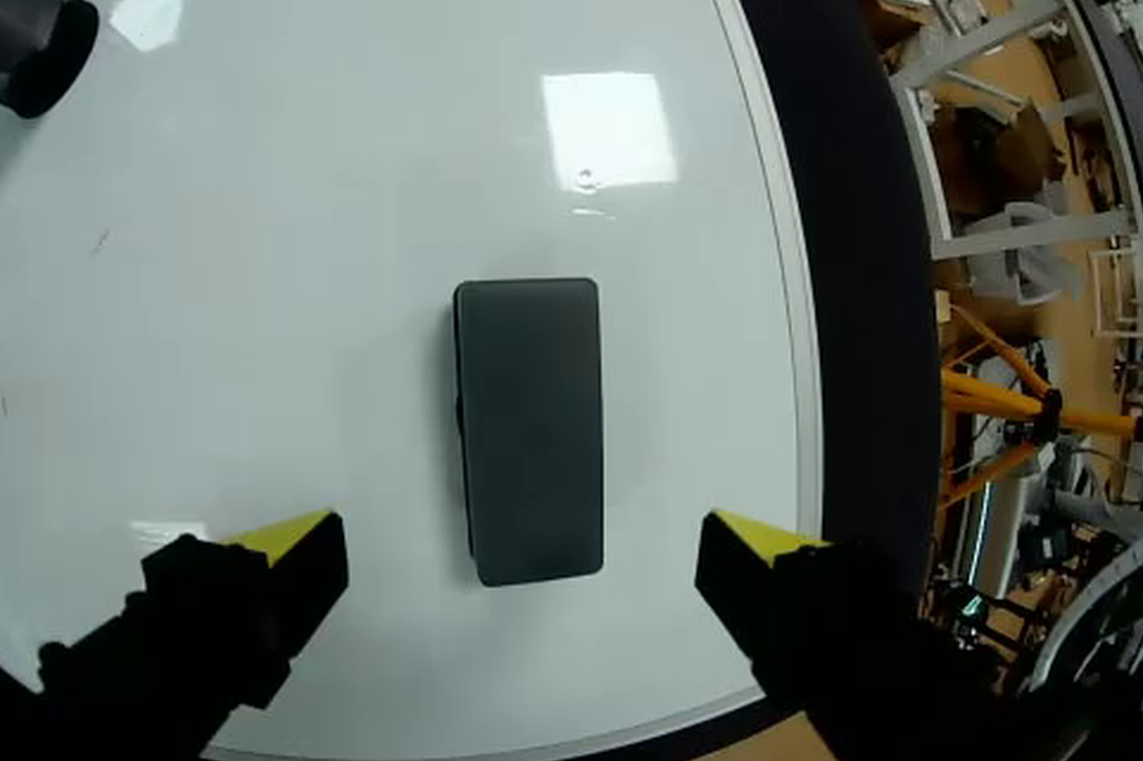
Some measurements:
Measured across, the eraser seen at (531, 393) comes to 4.6 cm.
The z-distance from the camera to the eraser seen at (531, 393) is 15.7 cm.
